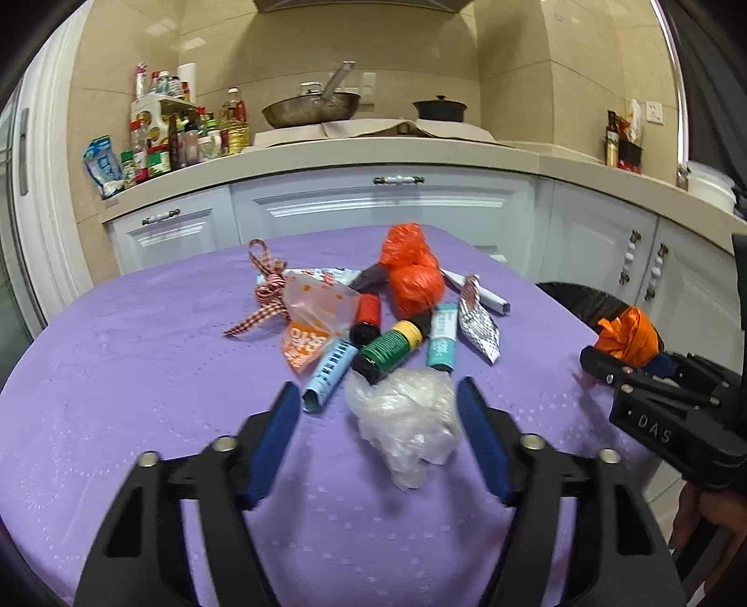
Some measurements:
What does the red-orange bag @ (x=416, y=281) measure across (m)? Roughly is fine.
0.04
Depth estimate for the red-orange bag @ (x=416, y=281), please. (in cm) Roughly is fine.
22
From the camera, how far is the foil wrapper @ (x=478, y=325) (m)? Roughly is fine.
0.21
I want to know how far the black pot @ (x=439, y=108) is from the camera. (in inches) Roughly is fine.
29
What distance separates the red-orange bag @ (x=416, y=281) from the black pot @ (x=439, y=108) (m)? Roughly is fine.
0.84
